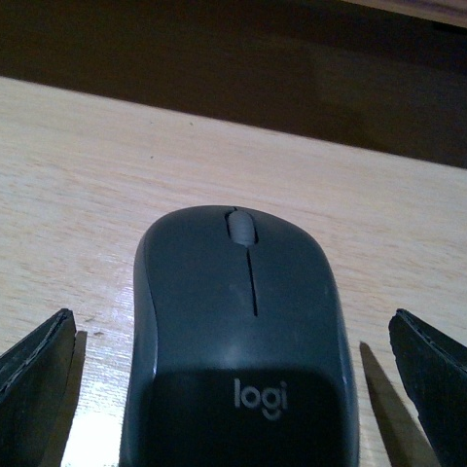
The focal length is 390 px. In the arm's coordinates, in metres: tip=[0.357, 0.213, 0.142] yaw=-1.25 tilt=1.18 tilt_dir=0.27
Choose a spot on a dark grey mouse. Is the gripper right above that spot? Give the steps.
Dark grey mouse: pixel (241, 331)
Where the gripper would land: (228, 325)
Error right in the image ≈ 0.000 m
Error up in the image ≈ -0.006 m
Image right, in the arm's axes = (cos(yaw), sin(yaw)) = (cos(-1.25), sin(-1.25)) = (0.315, -0.949)
Image up, in the arm's axes = (-sin(yaw), cos(yaw)) = (0.949, 0.315)
Move = error right × image right + error up × image up = 0.000 × (0.315, -0.949) + (-0.006) × (0.949, 0.315) = (-0.006, -0.002) m
New position = tip + move = (0.357, 0.213) + (-0.006, -0.002) = (0.351, 0.211) m
Distance to move = √((-0.006)² + (-0.002)²) = 0.006 m
Lined up (within 0.02 m)? 0.006 < 0.02, so yes
